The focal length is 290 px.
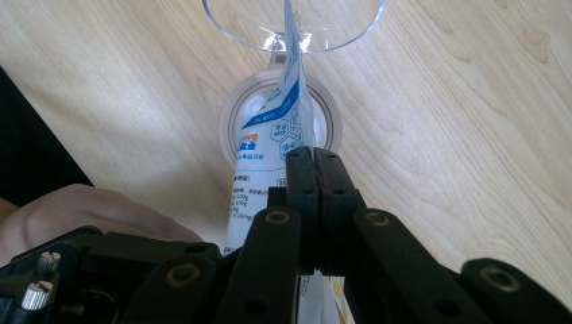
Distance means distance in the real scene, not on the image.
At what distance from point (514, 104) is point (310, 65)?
0.205 metres

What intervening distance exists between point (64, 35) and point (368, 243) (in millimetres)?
325

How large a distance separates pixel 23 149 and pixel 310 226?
0.325m

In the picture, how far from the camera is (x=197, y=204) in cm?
27.9

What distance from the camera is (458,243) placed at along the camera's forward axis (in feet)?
0.964

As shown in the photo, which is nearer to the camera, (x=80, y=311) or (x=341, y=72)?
(x=80, y=311)

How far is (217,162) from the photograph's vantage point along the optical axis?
278 mm

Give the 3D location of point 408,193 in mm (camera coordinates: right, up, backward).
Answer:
(121, -31, -288)

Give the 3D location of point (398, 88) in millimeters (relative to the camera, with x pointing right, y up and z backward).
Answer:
(109, 71, -281)

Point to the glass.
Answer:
(336, 22)

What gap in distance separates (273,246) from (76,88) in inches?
11.47

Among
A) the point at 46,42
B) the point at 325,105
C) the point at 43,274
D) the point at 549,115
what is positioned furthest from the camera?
the point at 549,115

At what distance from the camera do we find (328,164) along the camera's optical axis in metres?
0.107

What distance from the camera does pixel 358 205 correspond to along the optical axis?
0.272 ft

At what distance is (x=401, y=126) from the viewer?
0.284 meters

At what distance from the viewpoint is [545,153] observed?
29.2 centimetres

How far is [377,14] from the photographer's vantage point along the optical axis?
276mm

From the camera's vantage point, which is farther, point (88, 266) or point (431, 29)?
point (431, 29)
